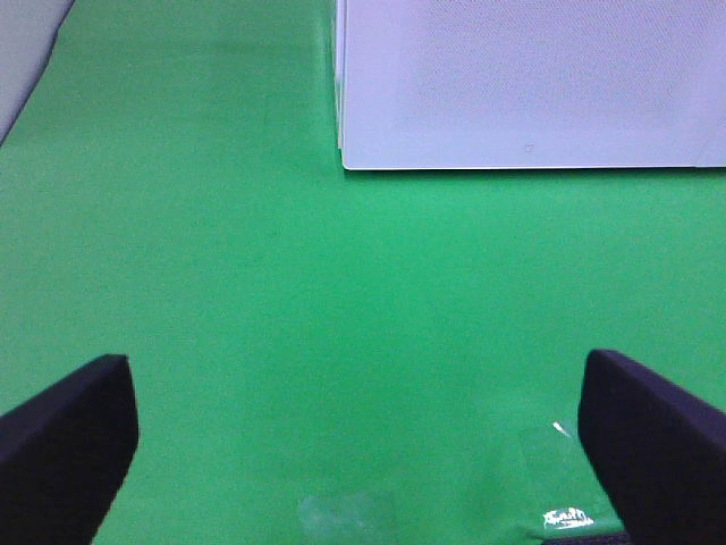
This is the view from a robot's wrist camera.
The range from the camera to the spot at pixel column 534, row 111 is 45.6 centimeters.
Of the spot at pixel column 593, row 239 and the spot at pixel column 397, row 40, the camera is farther from the spot at pixel column 593, row 239.
Of the spot at pixel column 74, row 518 and the spot at pixel column 109, row 252, the more distant from the viewpoint is the spot at pixel column 109, row 252.
The camera depth at the spot at pixel column 364, row 219 is 47.4 centimeters.
The estimated distance from the spot at pixel column 397, row 40 to the spot at pixel column 109, row 252 is 27.4 centimeters.
The distance between the lens and the spot at pixel column 102, row 132 is 53.8 centimeters.
